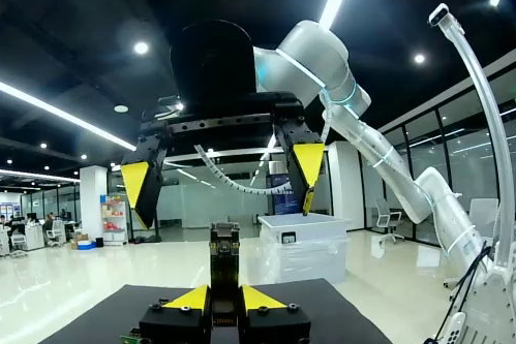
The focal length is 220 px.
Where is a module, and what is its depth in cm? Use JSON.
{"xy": [225, 257], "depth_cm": 10.1}
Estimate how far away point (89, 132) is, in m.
3.502
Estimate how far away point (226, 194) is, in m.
5.638
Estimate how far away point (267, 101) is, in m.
0.159
